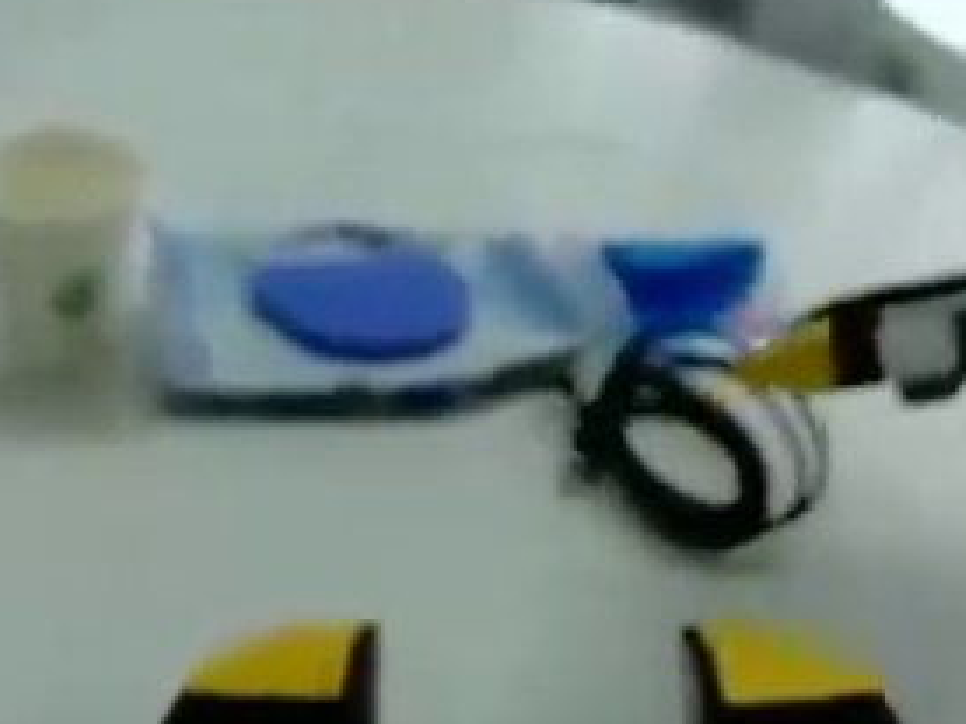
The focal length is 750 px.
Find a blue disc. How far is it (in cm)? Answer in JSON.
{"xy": [358, 295], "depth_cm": 35.0}
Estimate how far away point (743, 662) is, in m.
0.094
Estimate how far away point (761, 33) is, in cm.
148.4
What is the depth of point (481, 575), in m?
0.263
